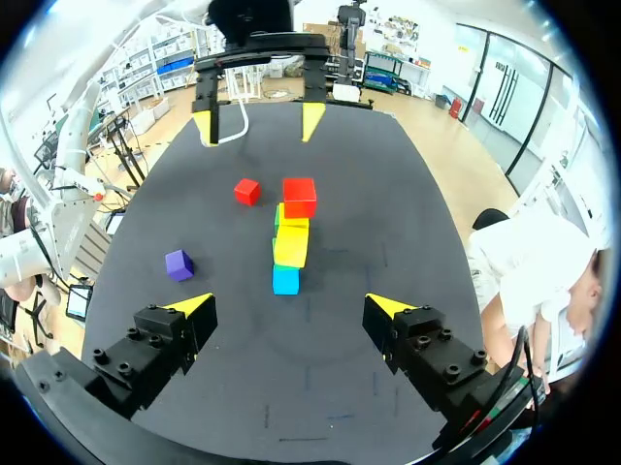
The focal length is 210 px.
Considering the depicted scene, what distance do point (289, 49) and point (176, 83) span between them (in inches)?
185.96

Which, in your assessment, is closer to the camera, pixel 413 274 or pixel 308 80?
pixel 308 80

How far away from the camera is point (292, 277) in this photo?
0.24 m

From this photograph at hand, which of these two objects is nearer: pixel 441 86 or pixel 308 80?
pixel 308 80

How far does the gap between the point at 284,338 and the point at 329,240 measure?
0.15 metres

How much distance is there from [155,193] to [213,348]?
326 mm

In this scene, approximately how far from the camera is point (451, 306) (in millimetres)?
234

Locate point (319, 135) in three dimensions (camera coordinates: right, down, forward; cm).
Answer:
(5.5, -22.3, 47.0)

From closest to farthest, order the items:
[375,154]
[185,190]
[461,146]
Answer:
[185,190], [375,154], [461,146]

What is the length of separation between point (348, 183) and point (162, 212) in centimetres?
35.4

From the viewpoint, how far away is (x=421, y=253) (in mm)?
290

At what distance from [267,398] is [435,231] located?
1.224ft

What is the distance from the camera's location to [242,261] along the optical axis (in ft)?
0.91

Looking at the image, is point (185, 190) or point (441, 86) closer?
point (185, 190)

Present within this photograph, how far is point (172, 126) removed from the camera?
6.794 feet

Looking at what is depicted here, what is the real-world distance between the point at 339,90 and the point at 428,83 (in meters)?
3.05

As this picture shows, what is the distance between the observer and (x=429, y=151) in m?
1.89

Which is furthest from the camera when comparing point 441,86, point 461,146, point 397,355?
point 441,86

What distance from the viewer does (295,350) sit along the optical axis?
0.693ft

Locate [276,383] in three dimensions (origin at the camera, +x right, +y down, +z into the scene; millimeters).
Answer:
(-25, 183, 185)

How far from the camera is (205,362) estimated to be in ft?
0.63

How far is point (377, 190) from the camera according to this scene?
36.5 centimetres

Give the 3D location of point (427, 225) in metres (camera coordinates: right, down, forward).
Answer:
(0.238, -0.001, 0.323)
